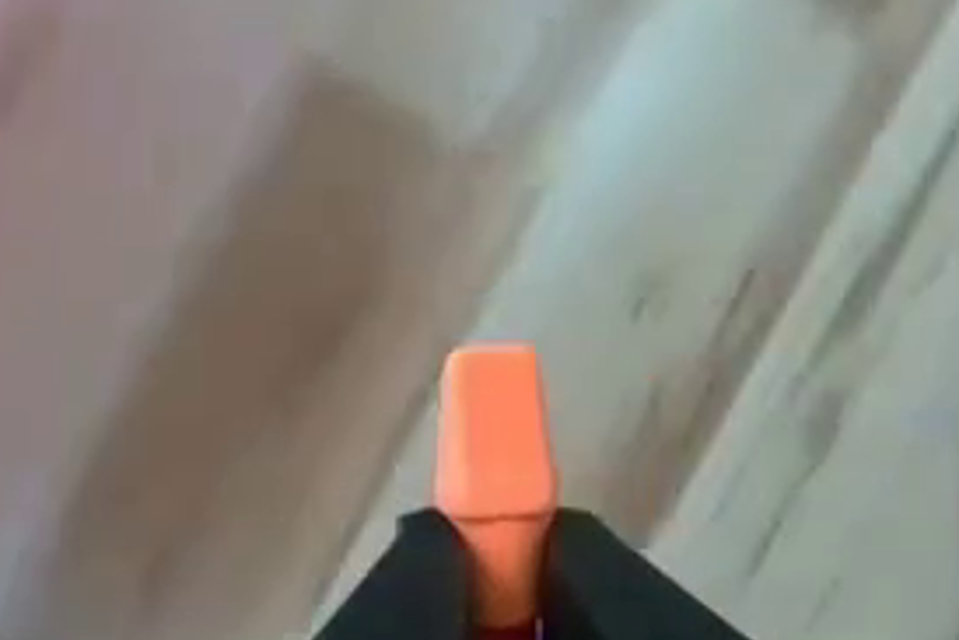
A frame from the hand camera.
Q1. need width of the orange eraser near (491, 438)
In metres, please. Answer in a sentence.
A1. Measured across, the orange eraser near (491, 438) comes to 0.011 meters.

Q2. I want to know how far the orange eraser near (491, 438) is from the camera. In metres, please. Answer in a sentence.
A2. The distance between the lens and the orange eraser near (491, 438) is 0.105 meters.

